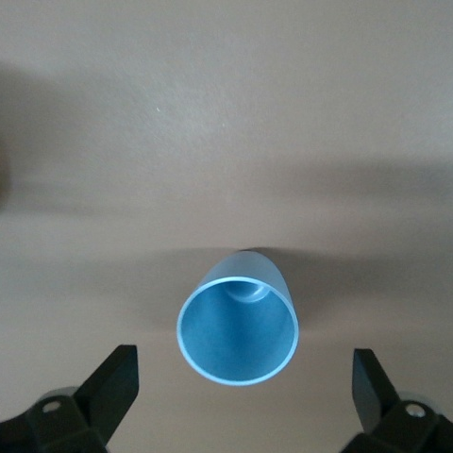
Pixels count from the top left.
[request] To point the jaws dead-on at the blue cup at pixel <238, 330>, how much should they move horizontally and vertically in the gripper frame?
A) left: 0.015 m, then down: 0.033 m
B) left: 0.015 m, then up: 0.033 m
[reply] A
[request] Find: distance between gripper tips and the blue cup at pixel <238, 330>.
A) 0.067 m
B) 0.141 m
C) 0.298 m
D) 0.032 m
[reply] B
